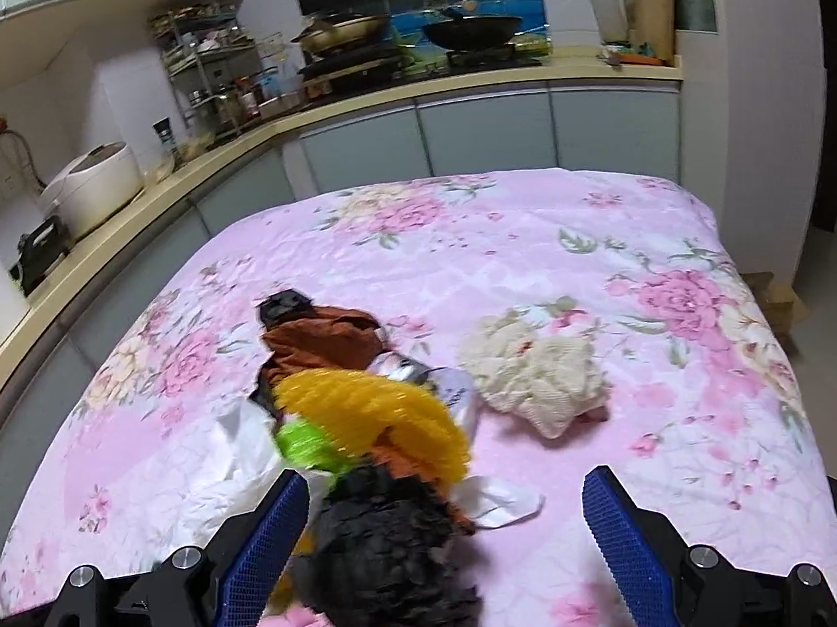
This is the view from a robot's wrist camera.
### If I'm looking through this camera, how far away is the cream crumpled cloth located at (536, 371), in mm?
approx. 189 mm

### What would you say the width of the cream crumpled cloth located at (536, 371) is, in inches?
approx. 1.7 in

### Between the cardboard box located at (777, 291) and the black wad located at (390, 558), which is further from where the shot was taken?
the cardboard box

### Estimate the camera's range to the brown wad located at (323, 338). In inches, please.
approx. 9.5 in

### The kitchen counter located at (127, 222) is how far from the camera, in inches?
approx. 21.1 in

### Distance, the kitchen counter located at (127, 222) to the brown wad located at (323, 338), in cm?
approx. 62.9 cm

